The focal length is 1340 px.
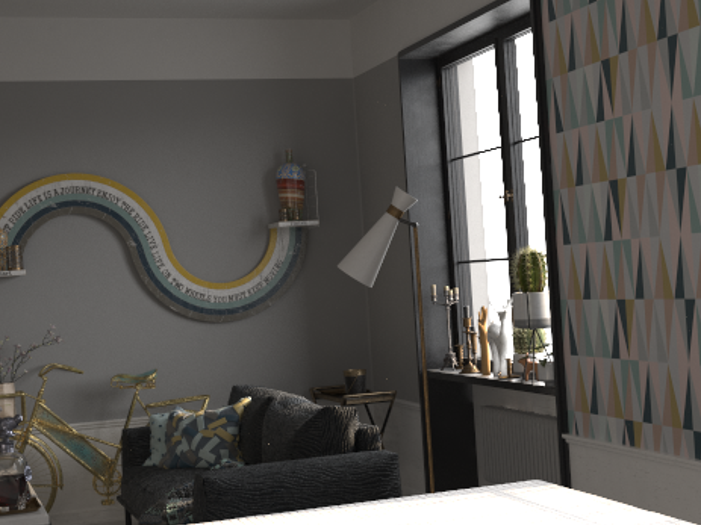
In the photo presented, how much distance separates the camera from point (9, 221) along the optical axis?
7903mm

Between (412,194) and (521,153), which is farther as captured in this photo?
(412,194)

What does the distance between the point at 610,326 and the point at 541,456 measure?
136cm

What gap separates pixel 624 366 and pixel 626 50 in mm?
1275

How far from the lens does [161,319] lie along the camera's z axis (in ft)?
26.8

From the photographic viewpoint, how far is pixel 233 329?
27.3 ft

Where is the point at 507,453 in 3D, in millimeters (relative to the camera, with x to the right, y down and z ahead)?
(831, 1005, 7025)

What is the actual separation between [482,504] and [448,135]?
4.60 metres

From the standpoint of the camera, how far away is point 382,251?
5338 mm

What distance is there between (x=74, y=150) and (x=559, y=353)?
350 centimetres

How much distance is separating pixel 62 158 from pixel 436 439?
9.05ft

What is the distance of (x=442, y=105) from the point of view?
7659 millimetres

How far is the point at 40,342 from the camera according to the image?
7972 millimetres

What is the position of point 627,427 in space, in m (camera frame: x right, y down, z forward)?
(1.13, 0.67, 5.40)

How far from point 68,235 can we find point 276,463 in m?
2.90

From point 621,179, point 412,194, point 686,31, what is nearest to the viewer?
point 686,31

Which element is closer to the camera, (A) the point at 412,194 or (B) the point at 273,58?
(A) the point at 412,194

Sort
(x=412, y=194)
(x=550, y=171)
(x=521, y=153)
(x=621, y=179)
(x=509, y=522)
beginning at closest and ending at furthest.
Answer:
(x=509, y=522) → (x=621, y=179) → (x=550, y=171) → (x=521, y=153) → (x=412, y=194)

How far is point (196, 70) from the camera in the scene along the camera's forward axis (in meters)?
8.29

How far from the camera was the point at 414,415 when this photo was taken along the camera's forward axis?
25.7 ft

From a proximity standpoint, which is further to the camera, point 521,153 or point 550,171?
point 521,153

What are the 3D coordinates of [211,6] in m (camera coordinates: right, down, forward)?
(-0.82, -1.51, 7.96)

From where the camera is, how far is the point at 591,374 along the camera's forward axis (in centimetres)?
568
